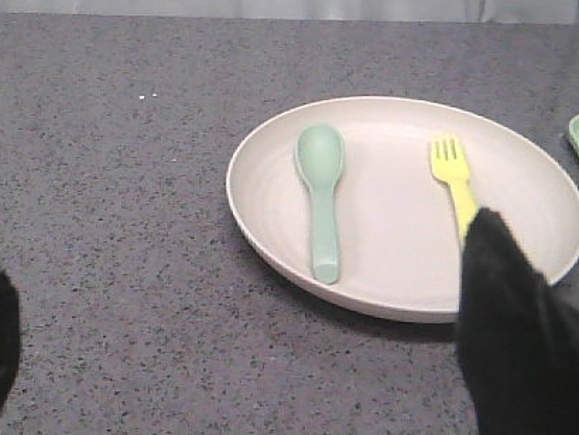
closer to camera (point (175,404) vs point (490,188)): point (175,404)
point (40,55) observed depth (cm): 64.4
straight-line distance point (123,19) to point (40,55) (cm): 11.2
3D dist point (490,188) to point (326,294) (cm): 16.9
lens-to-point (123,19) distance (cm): 71.9
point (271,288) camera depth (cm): 41.8
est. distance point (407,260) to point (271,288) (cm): 8.7
